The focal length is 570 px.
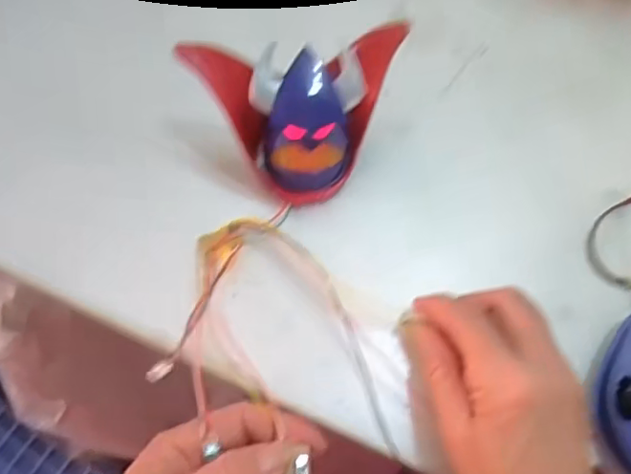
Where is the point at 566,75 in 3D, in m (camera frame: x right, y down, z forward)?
(0.178, -0.114, 0.403)

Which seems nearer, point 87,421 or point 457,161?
point 457,161

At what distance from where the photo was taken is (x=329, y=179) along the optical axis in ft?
1.145

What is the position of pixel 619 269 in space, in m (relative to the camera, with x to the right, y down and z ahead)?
(0.185, 0.020, 0.347)

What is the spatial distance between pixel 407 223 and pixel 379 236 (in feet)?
0.067

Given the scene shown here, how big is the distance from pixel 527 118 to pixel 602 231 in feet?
0.299

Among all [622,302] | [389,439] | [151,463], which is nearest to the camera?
[151,463]

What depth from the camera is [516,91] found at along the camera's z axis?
0.396m

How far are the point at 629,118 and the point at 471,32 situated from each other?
12.4 centimetres

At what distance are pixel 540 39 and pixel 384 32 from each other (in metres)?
0.146

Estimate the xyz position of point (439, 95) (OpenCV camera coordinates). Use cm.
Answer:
(8.5, -9.8, 39.3)

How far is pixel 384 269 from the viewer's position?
0.342m

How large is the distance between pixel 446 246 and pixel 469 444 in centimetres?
12.5

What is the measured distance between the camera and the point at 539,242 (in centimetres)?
35.3

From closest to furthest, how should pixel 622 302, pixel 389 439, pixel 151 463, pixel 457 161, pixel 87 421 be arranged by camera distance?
pixel 151 463
pixel 389 439
pixel 622 302
pixel 457 161
pixel 87 421

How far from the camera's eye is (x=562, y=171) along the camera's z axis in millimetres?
369

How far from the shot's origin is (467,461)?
0.265 metres

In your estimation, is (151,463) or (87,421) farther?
(87,421)

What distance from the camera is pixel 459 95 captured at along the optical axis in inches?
15.52

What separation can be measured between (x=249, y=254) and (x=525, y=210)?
0.176 m

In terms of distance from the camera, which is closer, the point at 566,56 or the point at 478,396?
the point at 478,396

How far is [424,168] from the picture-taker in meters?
0.370

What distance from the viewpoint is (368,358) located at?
31.2 centimetres
